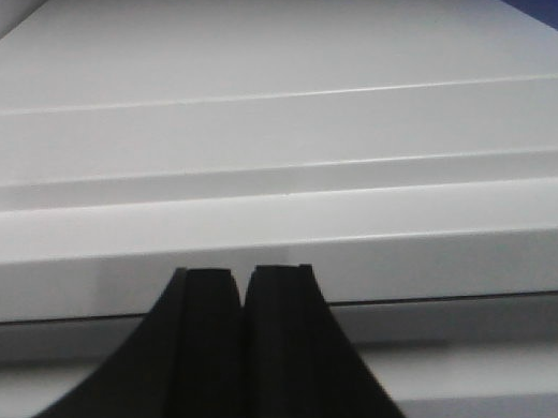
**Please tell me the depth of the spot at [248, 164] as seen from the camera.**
around 174 millimeters

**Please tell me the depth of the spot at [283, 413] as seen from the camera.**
around 74 millimeters

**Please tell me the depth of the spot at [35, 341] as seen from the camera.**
around 173 millimeters

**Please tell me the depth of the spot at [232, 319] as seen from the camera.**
around 102 millimeters

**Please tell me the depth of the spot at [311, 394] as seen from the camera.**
around 81 millimeters

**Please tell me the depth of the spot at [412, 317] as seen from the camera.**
around 176 millimeters

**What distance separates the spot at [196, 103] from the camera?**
around 215 millimeters

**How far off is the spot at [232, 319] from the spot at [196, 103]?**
around 133 millimeters

